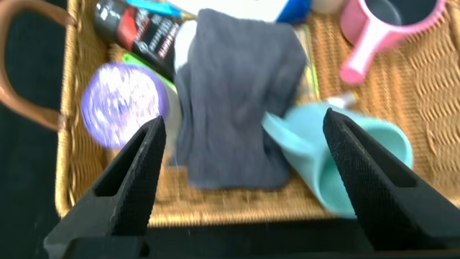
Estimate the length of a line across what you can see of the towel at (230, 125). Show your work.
Physical size ≈ 16.4 cm
Endpoints: (221, 188), (246, 20)
Size in pixels = sqrt((246 - 221)^2 + (188 - 20)^2) = 170 px
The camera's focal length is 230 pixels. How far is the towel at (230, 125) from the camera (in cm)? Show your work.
Depth = focal length * physical size / size in pixels = 230 * 16.4 / 170 = 22.2 cm
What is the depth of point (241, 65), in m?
0.207
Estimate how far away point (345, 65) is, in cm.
21.8
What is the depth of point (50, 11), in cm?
21.6
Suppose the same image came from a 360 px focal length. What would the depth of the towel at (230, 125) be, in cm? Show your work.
Depth = focal length * physical size / size in pixels = 360 * 16.4 / 170 = 34.7 cm
